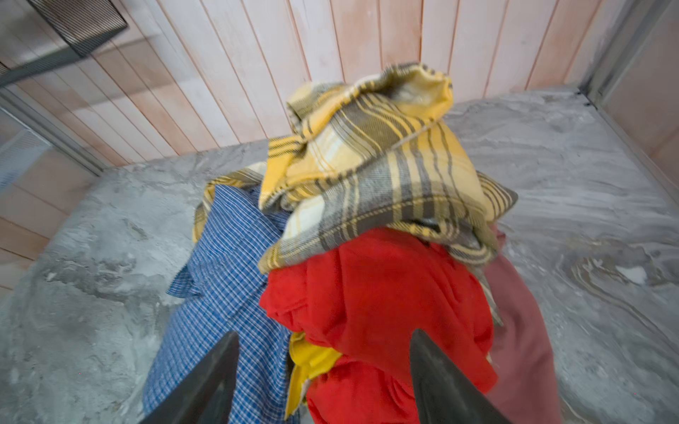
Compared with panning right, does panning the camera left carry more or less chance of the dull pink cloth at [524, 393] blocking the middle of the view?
less
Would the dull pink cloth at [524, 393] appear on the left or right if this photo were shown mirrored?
left
